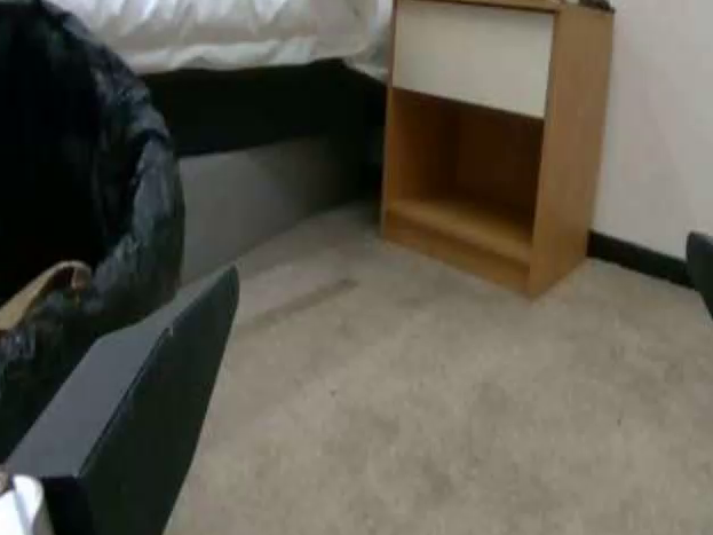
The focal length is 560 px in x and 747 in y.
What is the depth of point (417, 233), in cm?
127.9
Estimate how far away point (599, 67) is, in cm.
121.9
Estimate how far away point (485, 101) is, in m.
1.118
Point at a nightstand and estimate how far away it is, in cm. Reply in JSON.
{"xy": [489, 130], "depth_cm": 146.1}
